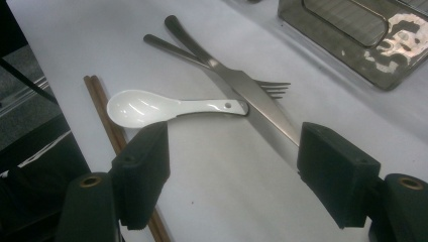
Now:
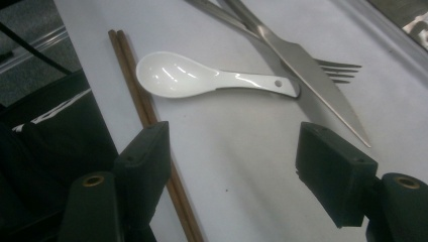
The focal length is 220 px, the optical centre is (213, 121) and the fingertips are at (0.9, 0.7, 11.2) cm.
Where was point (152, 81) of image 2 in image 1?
[121, 115]
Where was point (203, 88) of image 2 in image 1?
[166, 116]
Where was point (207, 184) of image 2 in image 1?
[175, 200]
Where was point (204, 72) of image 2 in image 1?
[166, 103]
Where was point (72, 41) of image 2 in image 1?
[52, 89]
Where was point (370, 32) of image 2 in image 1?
[303, 54]
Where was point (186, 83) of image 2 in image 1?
[150, 114]
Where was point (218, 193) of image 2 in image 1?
[185, 205]
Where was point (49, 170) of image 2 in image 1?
[35, 210]
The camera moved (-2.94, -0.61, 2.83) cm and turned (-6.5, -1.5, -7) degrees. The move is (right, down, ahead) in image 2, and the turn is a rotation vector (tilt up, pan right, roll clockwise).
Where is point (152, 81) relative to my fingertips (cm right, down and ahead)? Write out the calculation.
Match in image 1: (121, 115)
Lens distortion: small
Corrected for the turn = (121, 115) rotated by (6.5, 1.5, 7) degrees = (130, 79)
Shift in x = 130 - 152 = -22 px
Pixels from centre = 130 - 213 = -83 px
Depth = (focal length × move right - pixels from centre × move ahead) / shift = (220 × (-2.94) - (-83) × 2.83) / (-22) = (-646.8 - (-234.89)) / (-22) = -411.91 / (-22) = 18.7 cm
Right of the camera = (x - centre x) × depth / focal length = (152 - 213) × 18.7 / 220 = -5.2 cm
Down from the camera = (y - centre y) × depth / focal length = (81 - 121) × 18.7 / 220 = -3.4 cm
Offset = (right, down, depth) - fingertips = (-5.2, -3.4, 18.7) - (0.9, 0.7, 11.2) = (-6.1, -4.1, 7.5) cm
Would closing now pinch that exact spot? no
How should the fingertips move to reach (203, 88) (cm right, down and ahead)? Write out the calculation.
Match in image 1: (166, 116)
Lens distortion: small
Corrected for the turn = (166, 116) rotated by (6.5, 1.5, 7) degrees = (174, 86)
Shift in x = 174 - 203 = -29 px
Pixels from centre = 174 - 213 = -39 px
Depth = (focal length × move right - pixels from centre × move ahead) / shift = (220 × (-2.94) - (-39) × 2.83) / (-29) = (-646.8 - (-110.37)) / (-29) = -536.43 / (-29) = 18.5 cm
Right of the camera = (x - centre x) × depth / focal length = (203 - 213) × 18.5 / 220 = -0.8 cm
Down from the camera = (y - centre y) × depth / focal length = (88 - 121) × 18.5 / 220 = -2.8 cm
Offset = (right, down, depth) - fingertips = (-0.8, -2.8, 18.5) - (0.9, 0.7, 11.2) = (-1.7, -3.5, 7.3) cm
Would closing now pinch that exact spot? no
